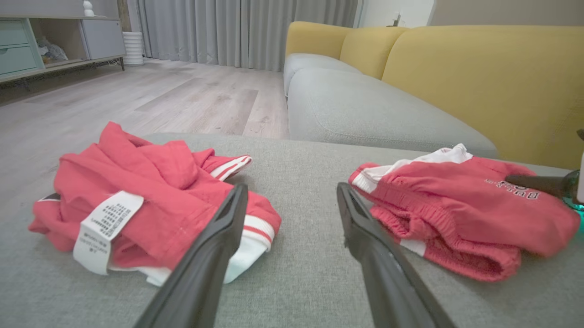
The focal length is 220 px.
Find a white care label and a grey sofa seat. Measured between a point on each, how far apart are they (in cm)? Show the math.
White care label: at (102, 224), depth ≈ 14.0 cm
Grey sofa seat: at (349, 110), depth ≈ 64.4 cm
Difference in the image plane ≈ 36.3 cm
Depth difference = 64.4 - 14.0 = 50.4 cm
Distance = sqrt(difference in the image plane^2 + depth difference^2) = sqrt(36.3^2 + 50.4^2) = 62.1 cm
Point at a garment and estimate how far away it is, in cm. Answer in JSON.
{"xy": [465, 217], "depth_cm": 17.0}
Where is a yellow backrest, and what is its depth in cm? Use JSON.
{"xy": [497, 74], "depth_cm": 68.4}
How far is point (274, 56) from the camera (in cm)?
325.3
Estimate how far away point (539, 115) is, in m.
0.560
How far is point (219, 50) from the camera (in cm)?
317.8
